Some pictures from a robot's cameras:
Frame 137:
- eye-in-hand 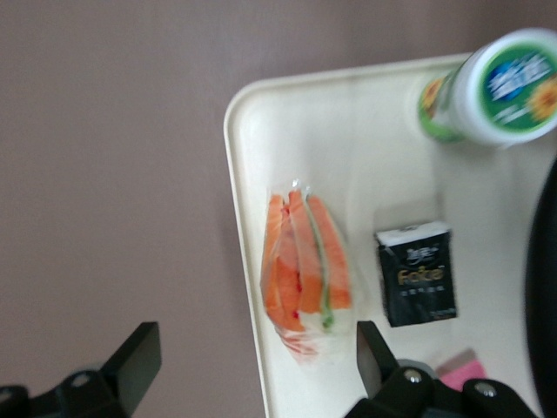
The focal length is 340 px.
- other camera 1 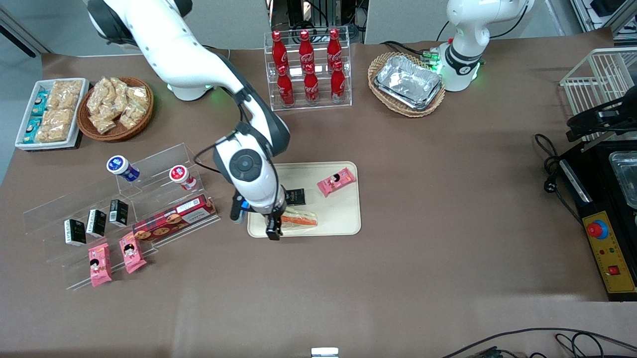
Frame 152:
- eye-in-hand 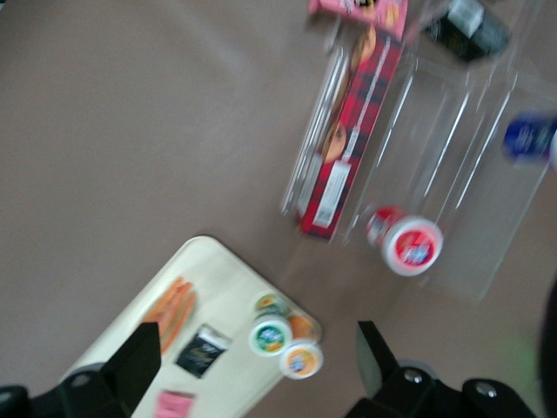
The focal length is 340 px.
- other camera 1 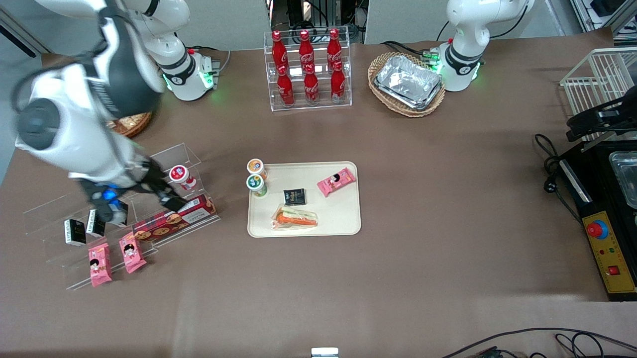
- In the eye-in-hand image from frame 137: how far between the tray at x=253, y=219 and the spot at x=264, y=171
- ~4.0 cm
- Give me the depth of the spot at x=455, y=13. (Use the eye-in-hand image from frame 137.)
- ~23.8 cm
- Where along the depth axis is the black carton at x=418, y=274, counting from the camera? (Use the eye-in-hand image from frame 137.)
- ~24.5 cm
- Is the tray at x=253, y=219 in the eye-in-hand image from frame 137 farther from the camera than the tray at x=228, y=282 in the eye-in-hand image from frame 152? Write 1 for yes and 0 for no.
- 0
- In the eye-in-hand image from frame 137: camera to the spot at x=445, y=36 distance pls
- ~24.1 cm
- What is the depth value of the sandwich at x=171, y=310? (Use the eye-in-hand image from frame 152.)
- ~51.7 cm
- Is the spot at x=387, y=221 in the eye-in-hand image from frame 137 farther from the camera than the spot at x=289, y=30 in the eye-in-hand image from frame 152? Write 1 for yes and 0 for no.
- 0
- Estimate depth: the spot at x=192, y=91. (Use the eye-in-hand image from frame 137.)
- ~25.9 cm
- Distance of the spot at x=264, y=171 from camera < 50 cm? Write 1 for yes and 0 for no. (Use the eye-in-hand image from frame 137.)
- 1
